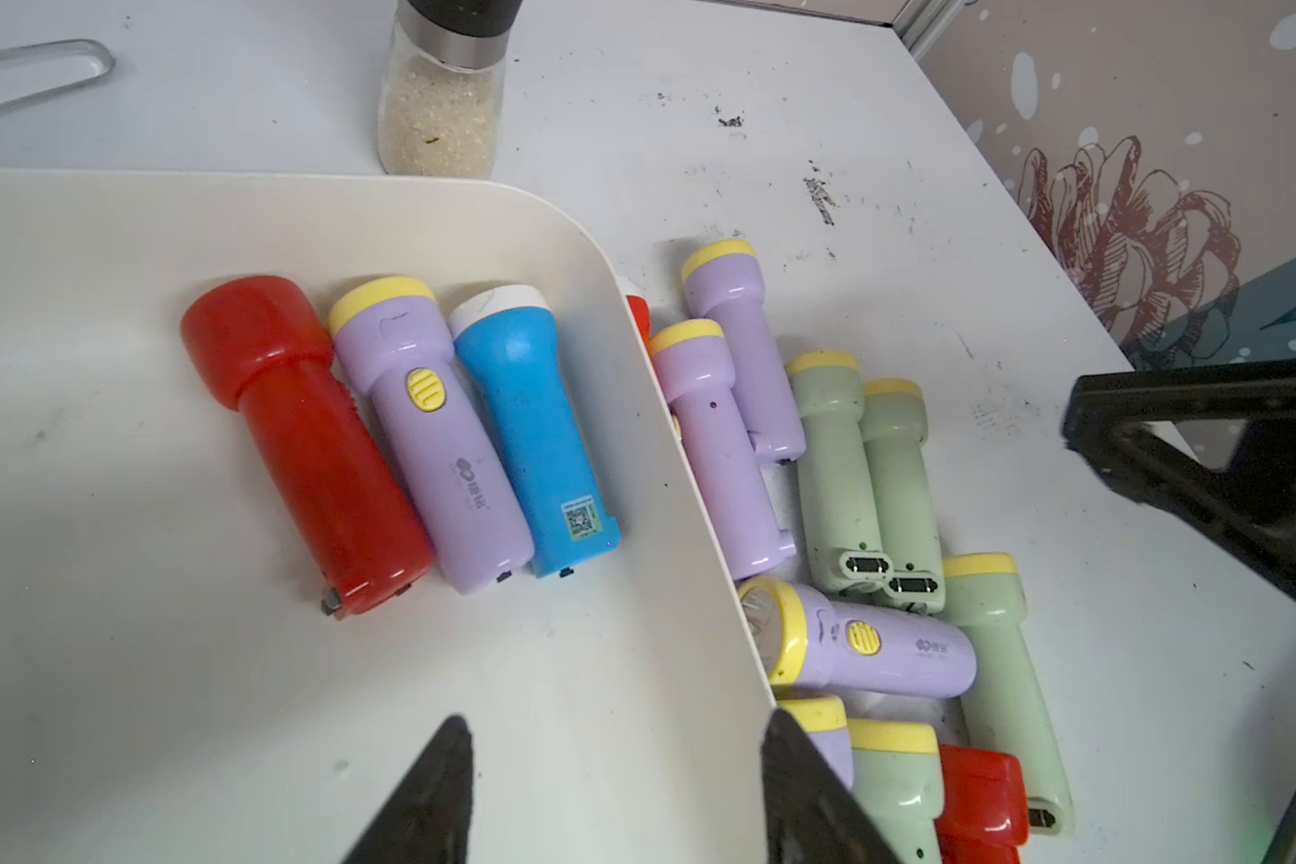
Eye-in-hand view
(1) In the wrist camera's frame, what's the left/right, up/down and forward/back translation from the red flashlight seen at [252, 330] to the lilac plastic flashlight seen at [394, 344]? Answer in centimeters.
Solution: right: 4.5 centimetres, then down: 0.3 centimetres, then forward: 1.7 centimetres
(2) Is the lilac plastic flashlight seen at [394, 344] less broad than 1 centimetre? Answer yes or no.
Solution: no
